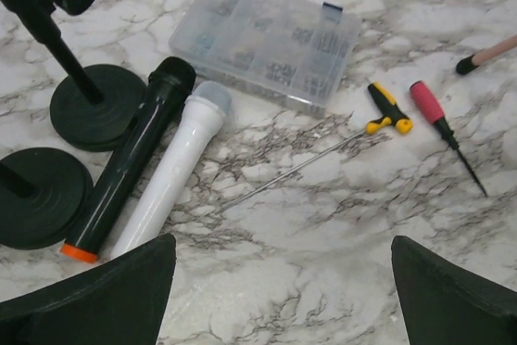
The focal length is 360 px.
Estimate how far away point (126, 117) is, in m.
0.403
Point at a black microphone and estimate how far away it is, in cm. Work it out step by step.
Position in the image: (171, 81)
Edge pixels: (78, 259), (182, 60)
Size in the image = sqrt((182 - 78)**2 + (259 - 60)**2) = 225 px
Real size ~ 23.7 cm
Depth = focal length * real size / size in the image = 360 * 23.7 / 225 = 37.9 cm
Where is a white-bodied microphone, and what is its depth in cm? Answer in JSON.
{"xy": [207, 109], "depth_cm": 38.9}
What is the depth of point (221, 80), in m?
0.440
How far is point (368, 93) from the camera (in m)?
0.464
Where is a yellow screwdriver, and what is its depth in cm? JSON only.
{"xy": [394, 118], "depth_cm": 43.9}
